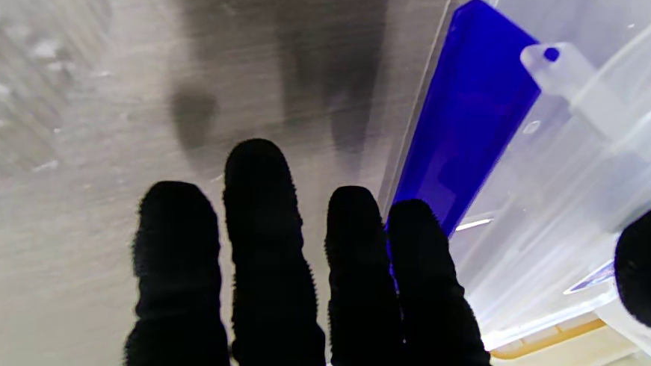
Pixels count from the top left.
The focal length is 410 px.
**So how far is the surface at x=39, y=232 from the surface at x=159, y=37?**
The distance is about 8.6 centimeters.

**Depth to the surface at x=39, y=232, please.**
It's about 14.4 centimeters away.

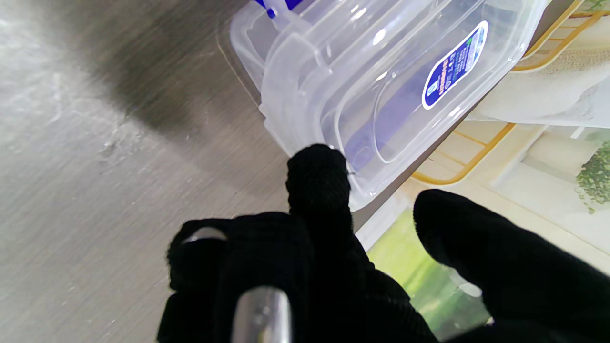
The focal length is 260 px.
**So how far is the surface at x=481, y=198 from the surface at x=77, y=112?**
The distance is about 44.3 centimeters.

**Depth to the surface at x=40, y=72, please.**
It's about 9.8 centimeters away.

